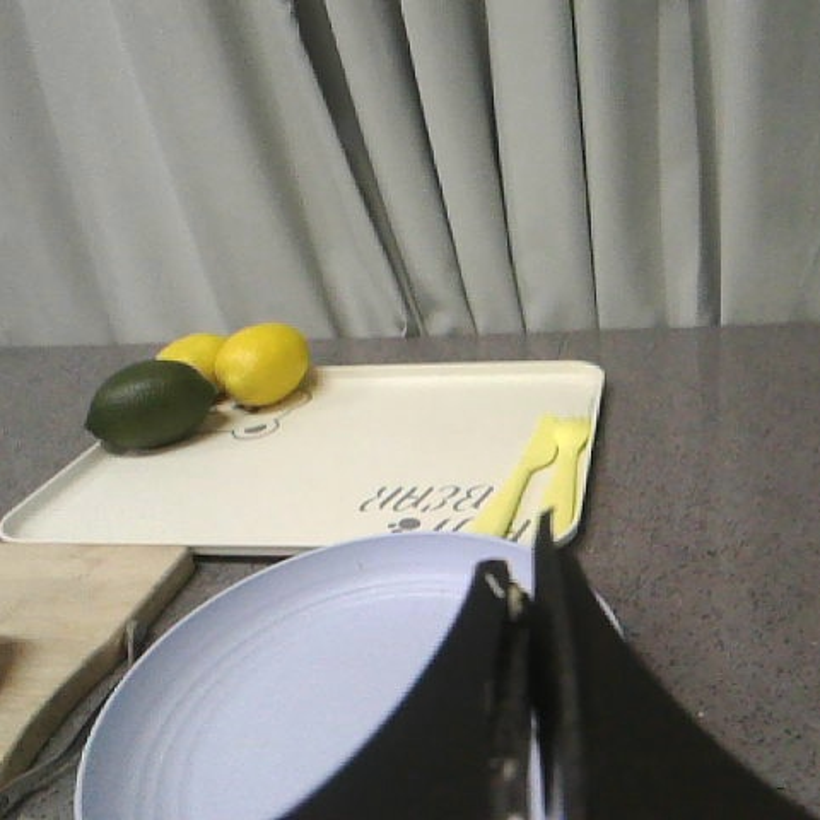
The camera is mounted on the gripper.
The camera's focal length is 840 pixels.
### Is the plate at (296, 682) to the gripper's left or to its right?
From what I can see, left.

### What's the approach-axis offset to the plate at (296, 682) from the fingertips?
Looks like 22.8 centimeters.

